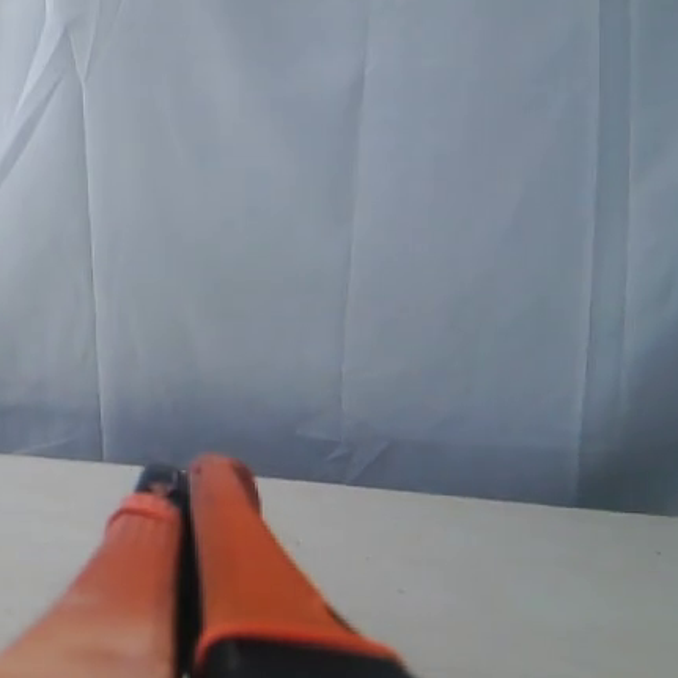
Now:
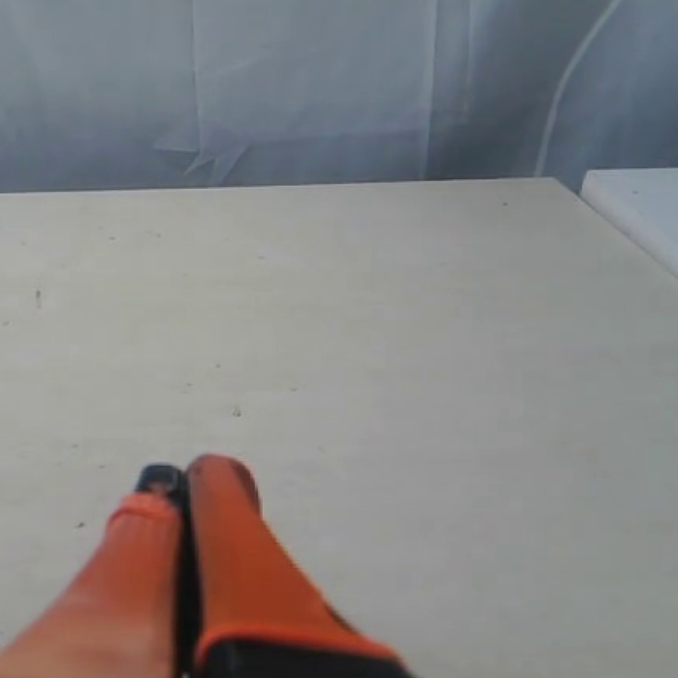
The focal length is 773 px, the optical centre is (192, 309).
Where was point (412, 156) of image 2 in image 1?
[559, 476]
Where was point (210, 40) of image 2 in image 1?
[360, 347]
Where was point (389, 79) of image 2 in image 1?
[537, 400]
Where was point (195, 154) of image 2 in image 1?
[336, 444]
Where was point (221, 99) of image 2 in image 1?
[366, 399]
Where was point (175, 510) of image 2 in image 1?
on the gripper
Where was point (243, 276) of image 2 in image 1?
[378, 614]
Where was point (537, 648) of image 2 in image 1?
out of view
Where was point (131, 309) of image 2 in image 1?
hidden
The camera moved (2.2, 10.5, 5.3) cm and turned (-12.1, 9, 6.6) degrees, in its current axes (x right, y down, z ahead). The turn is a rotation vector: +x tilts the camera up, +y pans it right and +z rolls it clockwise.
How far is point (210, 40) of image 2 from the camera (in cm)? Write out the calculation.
In image 1: (360, 347)
Lens distortion: small
With the camera's turn undone = (360, 347) rotated by (12.1, -9, -6.6) degrees = (231, 171)
Disparity in y = 171 - 40 = 131 px
Pixels from centre = 171 - 309 = -138 px
Depth = (focal length · move down - pixels from centre · move ahead) / disparity = (773 · 10.5 - (-138) · 5.3) / 131 = (8116.5 - (-731.4)) / 131 = 8847.9 / 131 = 67.5 cm
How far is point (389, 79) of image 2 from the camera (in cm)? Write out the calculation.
In image 1: (537, 400)
Lens distortion: small
With the camera's turn undone = (537, 400) rotated by (12.1, -9, -6.6) degrees = (399, 204)
Disparity in y = 204 - 79 = 125 px
Pixels from centre = 204 - 309 = -105 px
Depth = (focal length · move down - pixels from centre · move ahead) / disparity = (773 · 10.5 - (-105) · 5.3) / 125 = (8116.5 - (-556.5)) / 125 = 8673 / 125 = 69.4 cm
